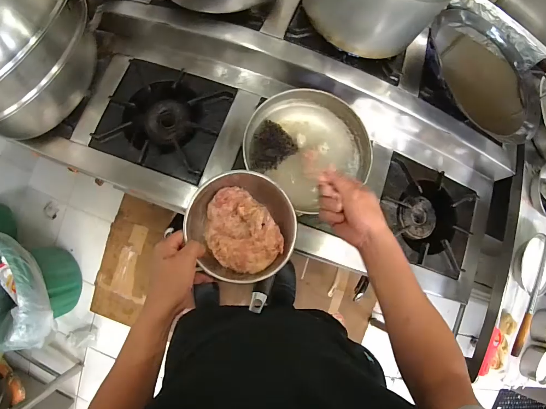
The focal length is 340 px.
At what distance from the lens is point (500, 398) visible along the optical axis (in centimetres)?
126.1

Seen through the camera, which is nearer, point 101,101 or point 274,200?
point 274,200

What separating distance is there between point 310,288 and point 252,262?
3.008 feet

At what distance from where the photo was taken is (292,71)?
78.5 cm

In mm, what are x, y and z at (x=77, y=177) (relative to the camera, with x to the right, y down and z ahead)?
(-792, -117, 1195)

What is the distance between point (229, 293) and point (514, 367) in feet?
3.335

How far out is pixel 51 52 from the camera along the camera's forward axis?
49.5 centimetres

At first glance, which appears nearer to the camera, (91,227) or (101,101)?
(101,101)

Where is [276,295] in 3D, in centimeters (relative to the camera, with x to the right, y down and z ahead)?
(1.4, 34.8, 125.0)

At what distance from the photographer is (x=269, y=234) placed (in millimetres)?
518

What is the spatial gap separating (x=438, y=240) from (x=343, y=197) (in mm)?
480

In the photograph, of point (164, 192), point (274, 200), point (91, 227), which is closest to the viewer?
point (274, 200)

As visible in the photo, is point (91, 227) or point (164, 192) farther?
point (91, 227)

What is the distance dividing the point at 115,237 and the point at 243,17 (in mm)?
1035

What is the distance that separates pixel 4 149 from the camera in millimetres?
1108

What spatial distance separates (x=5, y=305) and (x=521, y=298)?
1647mm

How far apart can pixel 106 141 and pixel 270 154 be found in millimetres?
385

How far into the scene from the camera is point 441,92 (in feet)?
2.460

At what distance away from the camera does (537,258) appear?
2.143ft

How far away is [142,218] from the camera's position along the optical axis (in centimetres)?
133.4

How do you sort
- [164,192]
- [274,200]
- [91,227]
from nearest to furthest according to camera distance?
[274,200]
[164,192]
[91,227]

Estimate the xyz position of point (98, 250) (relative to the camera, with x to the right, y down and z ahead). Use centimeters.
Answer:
(-72.5, 18.4, 124.6)

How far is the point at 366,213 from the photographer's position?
0.464 meters
